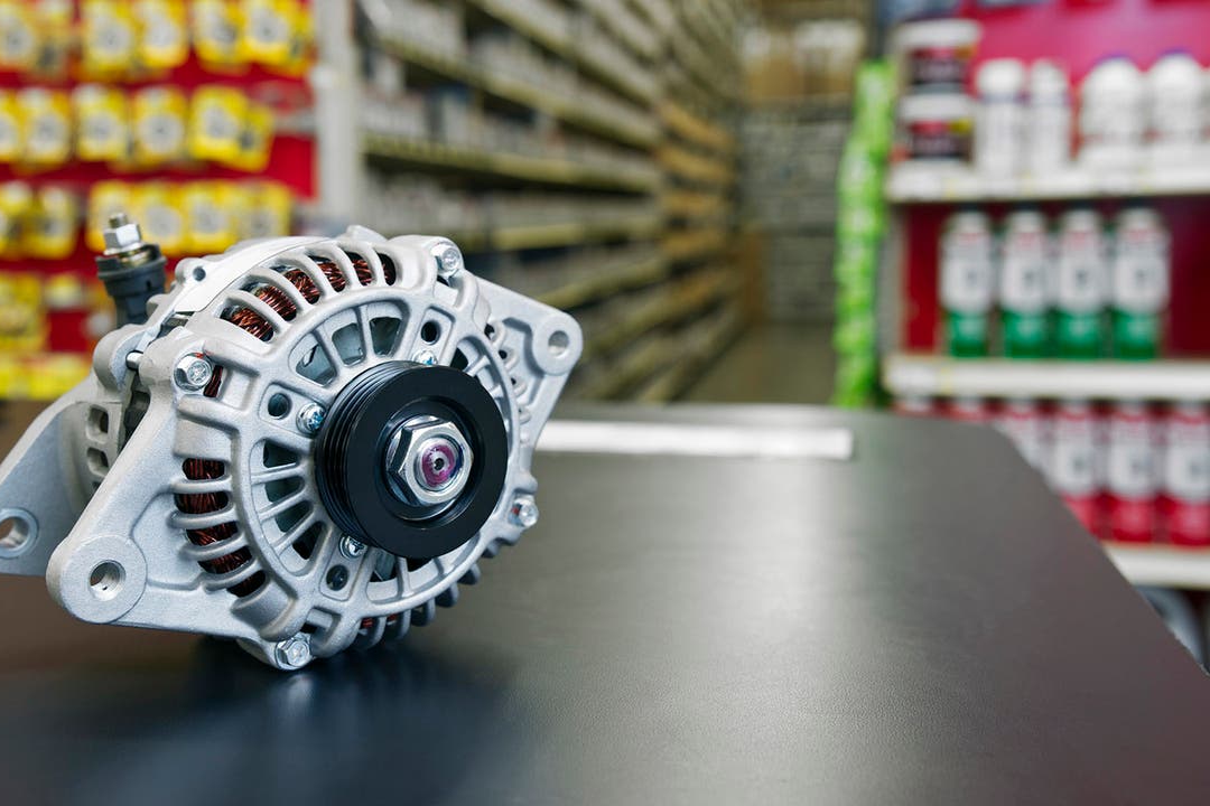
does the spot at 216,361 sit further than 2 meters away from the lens No.
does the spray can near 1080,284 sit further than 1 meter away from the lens Yes.
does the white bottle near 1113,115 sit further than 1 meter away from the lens Yes.
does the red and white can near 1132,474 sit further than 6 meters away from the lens No.
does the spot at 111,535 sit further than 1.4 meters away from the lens No.
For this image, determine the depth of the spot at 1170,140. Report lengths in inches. 87.1 inches.
